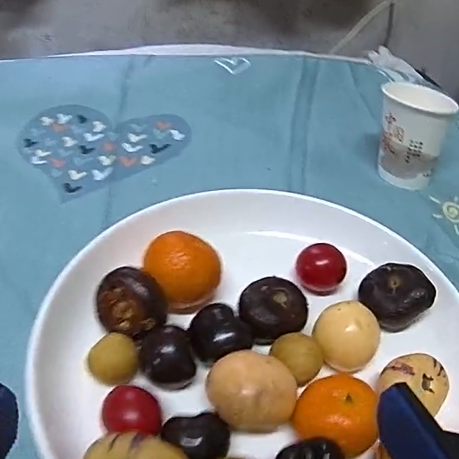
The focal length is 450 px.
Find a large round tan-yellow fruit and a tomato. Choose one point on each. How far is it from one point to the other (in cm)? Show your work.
Large round tan-yellow fruit: pixel (250, 389), depth ≈ 20.1 cm
Tomato: pixel (319, 266), depth ≈ 27.3 cm
Difference across the image ≈ 7.5 cm
Depth difference = 27.3 - 20.1 = 7.2 cm
Straight-line distance = sqrt(difference across the image^2 + depth difference^2) = sqrt(7.5^2 + 7.2^2) = 10.4 cm
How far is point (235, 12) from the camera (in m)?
0.962
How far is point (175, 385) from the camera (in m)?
0.226
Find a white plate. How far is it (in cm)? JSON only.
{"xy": [258, 230], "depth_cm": 30.9}
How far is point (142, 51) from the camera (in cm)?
56.7
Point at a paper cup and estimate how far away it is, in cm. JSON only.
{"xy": [417, 114], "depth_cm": 32.9}
